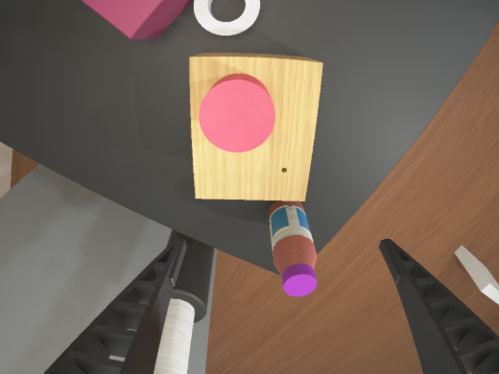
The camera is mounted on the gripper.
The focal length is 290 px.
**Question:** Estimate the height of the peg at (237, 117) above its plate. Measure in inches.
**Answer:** 1.4 inches.

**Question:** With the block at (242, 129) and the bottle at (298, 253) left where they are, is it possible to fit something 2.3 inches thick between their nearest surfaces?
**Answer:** No.

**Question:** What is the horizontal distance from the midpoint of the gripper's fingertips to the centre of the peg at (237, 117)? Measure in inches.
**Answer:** 1.5 inches.

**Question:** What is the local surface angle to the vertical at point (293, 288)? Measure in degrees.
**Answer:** 90 deg.

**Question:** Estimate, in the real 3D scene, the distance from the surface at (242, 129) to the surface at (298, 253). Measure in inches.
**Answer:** 5.1 inches.

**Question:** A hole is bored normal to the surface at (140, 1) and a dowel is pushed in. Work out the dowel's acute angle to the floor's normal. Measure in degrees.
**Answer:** 0 deg.

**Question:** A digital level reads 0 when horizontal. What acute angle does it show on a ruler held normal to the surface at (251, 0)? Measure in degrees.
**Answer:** 90 deg.

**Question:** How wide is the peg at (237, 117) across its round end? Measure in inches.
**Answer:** 1.9 inches.

